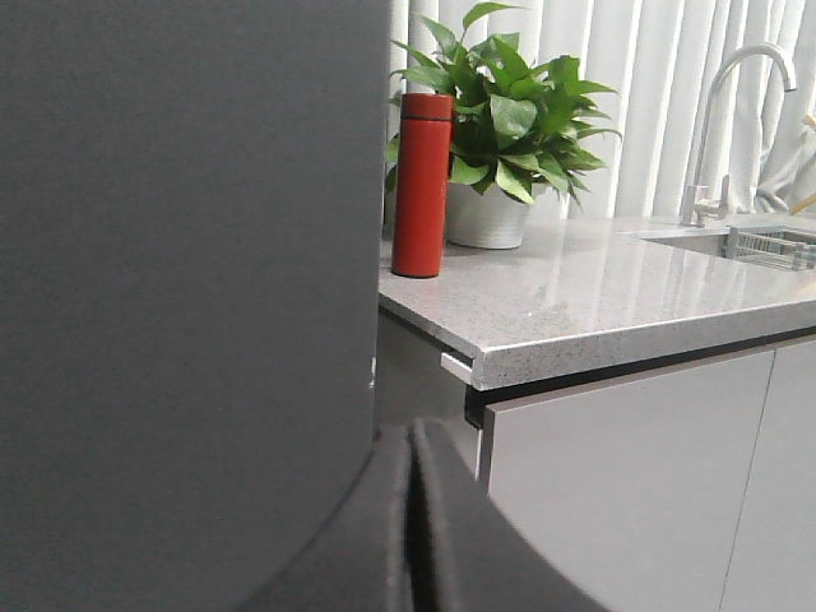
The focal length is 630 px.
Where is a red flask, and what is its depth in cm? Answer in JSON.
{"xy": [421, 185], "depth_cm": 85.8}
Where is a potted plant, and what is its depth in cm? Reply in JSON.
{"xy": [504, 121], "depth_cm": 96.9}
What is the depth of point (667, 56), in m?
1.554
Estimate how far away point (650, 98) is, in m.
1.581
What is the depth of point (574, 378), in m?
0.745
